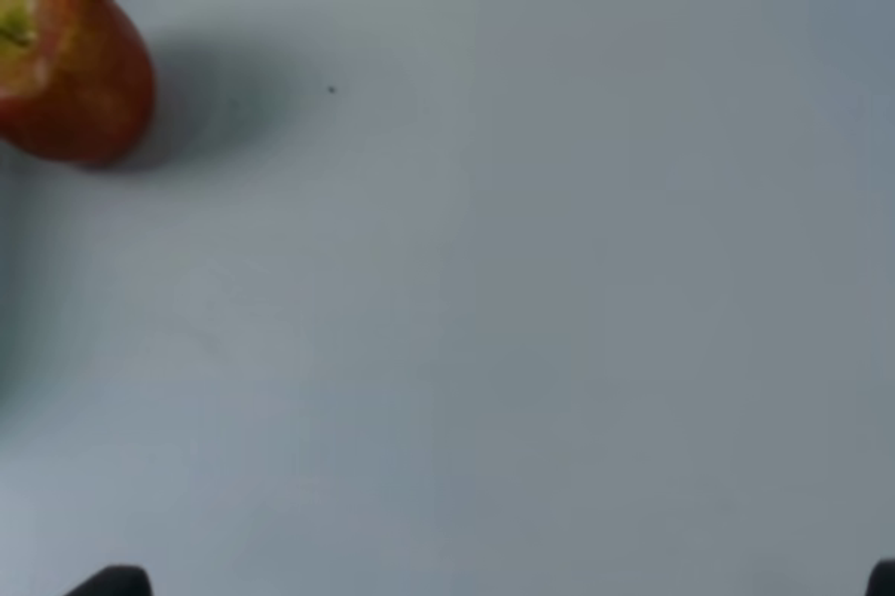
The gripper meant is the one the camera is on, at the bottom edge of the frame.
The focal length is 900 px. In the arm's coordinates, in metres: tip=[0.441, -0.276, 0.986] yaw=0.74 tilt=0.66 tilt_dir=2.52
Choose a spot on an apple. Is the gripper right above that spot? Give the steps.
Apple: at (69, 83)
Where the gripper would land: (560, 584)
Gap right in the picture ≈ -0.199 m
Gap up in the picture ≈ 0.205 m
Picture right, in the arm's axes = (cos(yaw), sin(yaw)) = (cos(0.74), sin(0.74)) = (0.738, 0.674)
Picture up, in the arm's axes = (-sin(yaw), cos(yaw)) = (-0.674, 0.738)
Move = gap right · picture right + gap up · picture up = -0.199 · (0.738, 0.674) + 0.205 · (-0.674, 0.738) = (-0.285, 0.017) m
Goal = tip + move = (0.441, -0.276) + (-0.285, 0.017) = (0.156, -0.259) m
Distance to move = √((-0.285)² + 0.017²) = 0.286 m
Lined up (within 0.02 m)? 0.286 ≥ 0.02, so no
